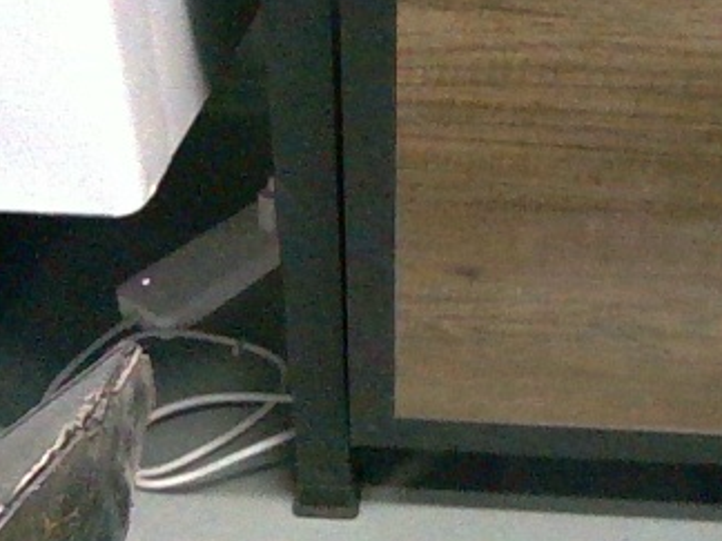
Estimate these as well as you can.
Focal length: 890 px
**depth of the spot at pixel [549, 176]
I need it in centimetres. Digits only.**
48.4

**distance from camera to the spot at pixel [422, 417], in centimetres? Digits only.**
62.7

**What's the distance from my viewpoint to the spot at pixel [460, 328], in centimetres? Digits only.**
56.5

**Please determine whether the spot at pixel [460, 54] is closer to the camera than the spot at pixel [301, 272].**
Yep.

